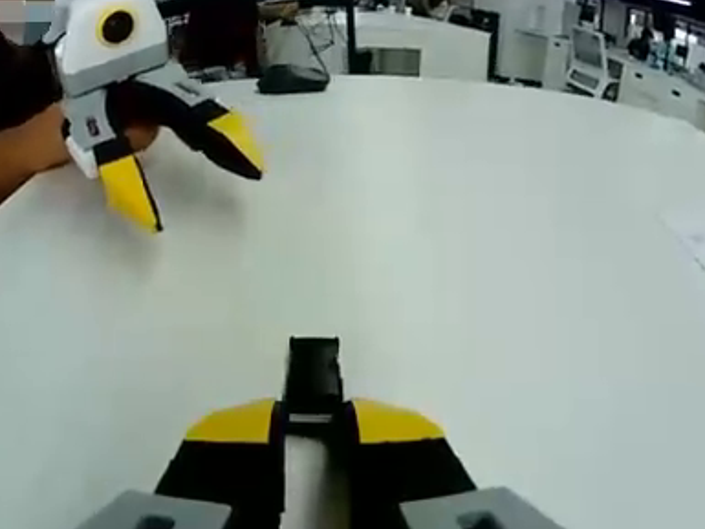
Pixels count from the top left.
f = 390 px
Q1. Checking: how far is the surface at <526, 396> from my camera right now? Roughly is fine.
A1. 0.13 m

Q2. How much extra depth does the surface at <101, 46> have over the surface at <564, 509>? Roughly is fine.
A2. 0.08 m

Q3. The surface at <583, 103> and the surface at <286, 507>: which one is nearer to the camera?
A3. the surface at <286, 507>

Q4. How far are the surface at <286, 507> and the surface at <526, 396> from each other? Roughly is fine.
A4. 0.10 m

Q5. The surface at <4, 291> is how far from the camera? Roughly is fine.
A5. 0.16 m

